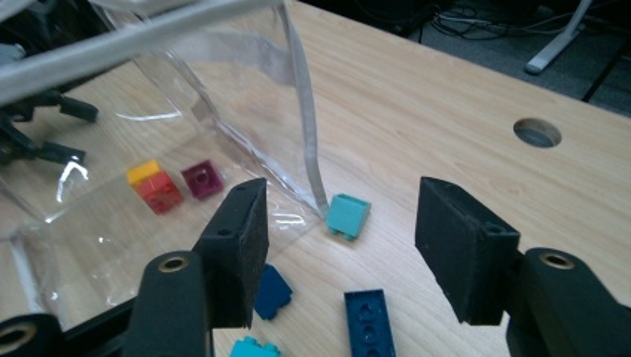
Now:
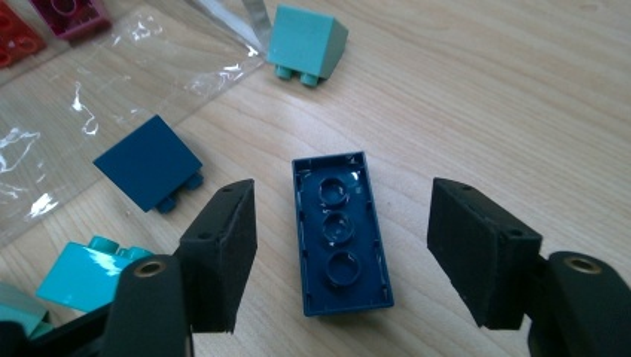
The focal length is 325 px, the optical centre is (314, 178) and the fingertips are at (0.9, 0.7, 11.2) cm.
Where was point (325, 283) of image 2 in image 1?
out of view
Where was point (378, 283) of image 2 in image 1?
out of view
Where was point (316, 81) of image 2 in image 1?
[353, 238]
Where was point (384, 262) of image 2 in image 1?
[395, 356]
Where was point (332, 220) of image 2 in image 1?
[366, 329]
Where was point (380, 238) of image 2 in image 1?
[392, 341]
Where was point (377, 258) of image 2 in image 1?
[391, 353]
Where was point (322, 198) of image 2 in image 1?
[360, 315]
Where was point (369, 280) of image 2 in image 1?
out of view
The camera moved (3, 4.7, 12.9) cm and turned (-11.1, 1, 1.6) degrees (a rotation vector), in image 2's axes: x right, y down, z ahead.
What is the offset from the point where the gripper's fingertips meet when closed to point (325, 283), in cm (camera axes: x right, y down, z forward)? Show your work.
In image 1: out of view, so can't triangulate
Estimated depth ≈ 12.1 cm
Right of the camera = (x - centre x) · depth / focal length = (325 - 314) · 12.1 / 325 = 0.4 cm
Down from the camera = (y - centre y) · depth / focal length = (283 - 178) · 12.1 / 325 = 3.9 cm
Offset = (right, down, depth) - fingertips = (0.4, 3.9, 12.1) - (0.9, 0.7, 11.2) = (-0.5, 3.2, 0.9) cm
Is that point where the fingertips would close? no
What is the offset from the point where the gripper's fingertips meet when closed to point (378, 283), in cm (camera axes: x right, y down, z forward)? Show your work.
In image 1: out of view, so can't triangulate
Estimated depth ≈ 12.0 cm
Right of the camera = (x - centre x) · depth / focal length = (378 - 314) · 12.0 / 325 = 2.4 cm
Down from the camera = (y - centre y) · depth / focal length = (283 - 178) · 12.0 / 325 = 3.9 cm
Offset = (right, down, depth) - fingertips = (2.4, 3.9, 12.0) - (0.9, 0.7, 11.2) = (1.5, 3.2, 0.8) cm
Is that point where the fingertips would close? no
